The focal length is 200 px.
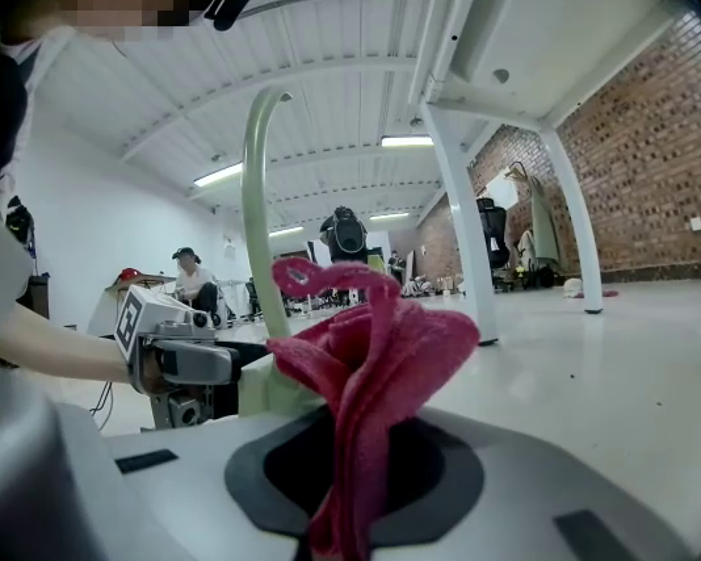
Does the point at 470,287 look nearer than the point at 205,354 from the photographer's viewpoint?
No

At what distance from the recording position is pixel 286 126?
8.884 ft

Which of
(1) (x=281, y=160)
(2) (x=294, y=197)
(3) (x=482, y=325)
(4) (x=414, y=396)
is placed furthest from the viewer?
(2) (x=294, y=197)

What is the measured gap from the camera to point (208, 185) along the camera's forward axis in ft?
11.509

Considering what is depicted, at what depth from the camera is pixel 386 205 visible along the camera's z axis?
5930 millimetres

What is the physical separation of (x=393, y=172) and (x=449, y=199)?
459.8 cm

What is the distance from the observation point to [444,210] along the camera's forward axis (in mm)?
4674

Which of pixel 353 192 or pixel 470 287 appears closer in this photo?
pixel 470 287

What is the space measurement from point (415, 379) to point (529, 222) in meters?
3.297

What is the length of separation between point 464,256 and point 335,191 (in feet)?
16.647

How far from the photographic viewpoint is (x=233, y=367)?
121 mm

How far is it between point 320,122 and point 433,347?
12.228ft

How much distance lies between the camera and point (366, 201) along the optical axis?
5.627 meters

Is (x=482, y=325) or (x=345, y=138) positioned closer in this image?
(x=482, y=325)

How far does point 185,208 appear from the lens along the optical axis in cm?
348.4

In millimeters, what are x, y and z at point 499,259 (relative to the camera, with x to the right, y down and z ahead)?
(1717, -276, 1967)

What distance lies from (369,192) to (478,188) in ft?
8.937

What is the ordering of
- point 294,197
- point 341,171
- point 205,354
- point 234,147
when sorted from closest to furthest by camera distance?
point 205,354, point 234,147, point 341,171, point 294,197

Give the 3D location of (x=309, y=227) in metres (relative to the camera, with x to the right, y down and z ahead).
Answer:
(-1.335, -1.710, 6.306)

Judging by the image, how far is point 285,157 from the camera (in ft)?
11.226

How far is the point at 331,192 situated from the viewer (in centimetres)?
497.9

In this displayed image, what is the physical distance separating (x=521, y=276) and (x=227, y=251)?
5.968m

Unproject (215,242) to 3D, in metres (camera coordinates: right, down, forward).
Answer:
(-3.294, -0.986, 4.354)
